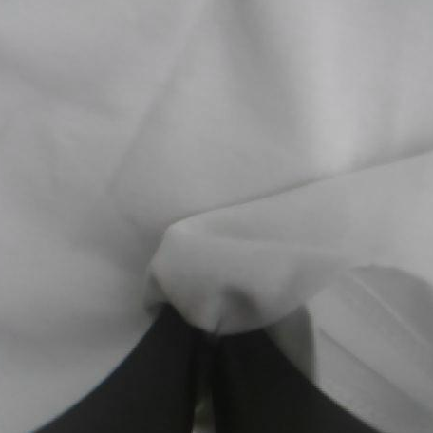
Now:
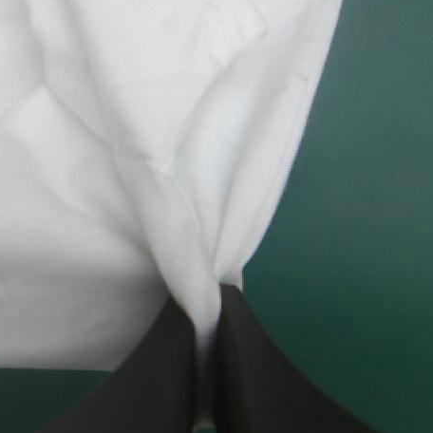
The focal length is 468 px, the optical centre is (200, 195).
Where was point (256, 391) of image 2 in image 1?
on the gripper
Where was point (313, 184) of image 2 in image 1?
out of view
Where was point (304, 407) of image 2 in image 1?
on the gripper
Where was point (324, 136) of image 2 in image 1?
out of view
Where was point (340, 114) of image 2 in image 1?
out of view
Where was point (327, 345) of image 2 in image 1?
out of view
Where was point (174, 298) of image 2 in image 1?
on the gripper
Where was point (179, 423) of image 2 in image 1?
on the gripper
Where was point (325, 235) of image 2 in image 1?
out of view
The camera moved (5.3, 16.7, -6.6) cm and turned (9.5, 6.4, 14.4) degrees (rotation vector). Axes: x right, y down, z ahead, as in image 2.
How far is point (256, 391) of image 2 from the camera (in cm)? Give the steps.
Match in image 1: it moves with the camera, so can't triangulate
Estimated depth ≈ 7.3 cm
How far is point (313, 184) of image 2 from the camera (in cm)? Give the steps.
Match in image 1: out of view, so can't triangulate
Estimated depth ≈ 21.4 cm
